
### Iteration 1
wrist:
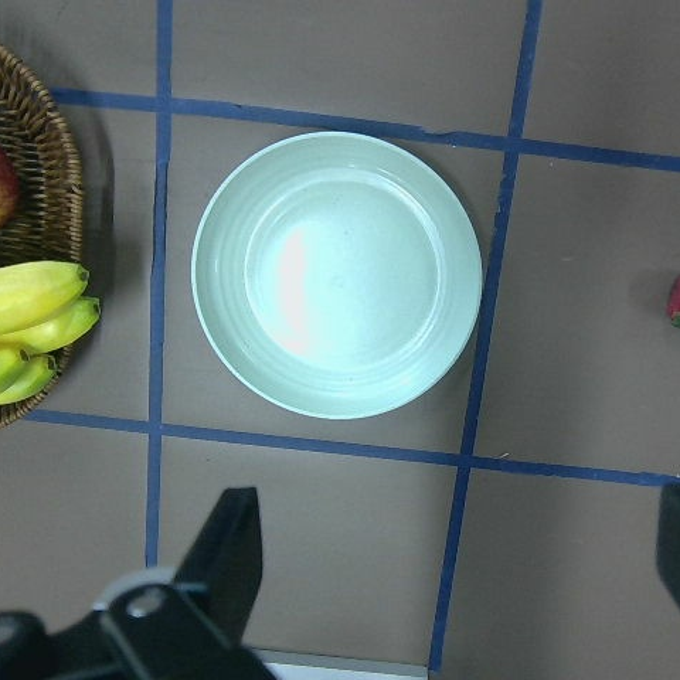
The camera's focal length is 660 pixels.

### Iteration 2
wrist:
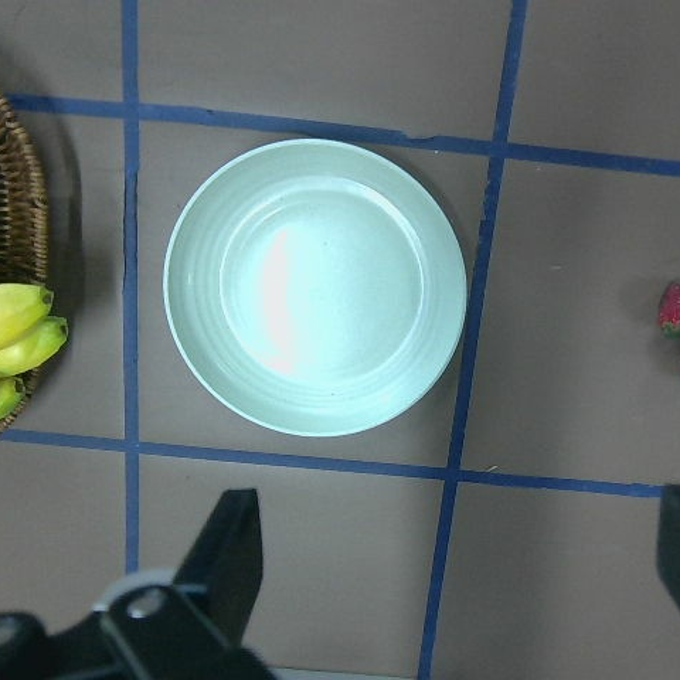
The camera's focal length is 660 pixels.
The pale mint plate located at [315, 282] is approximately 0.196 metres in width.
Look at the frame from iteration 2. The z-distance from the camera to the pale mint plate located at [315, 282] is 0.446 metres.
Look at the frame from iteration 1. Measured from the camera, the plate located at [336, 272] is 0.464 metres away.
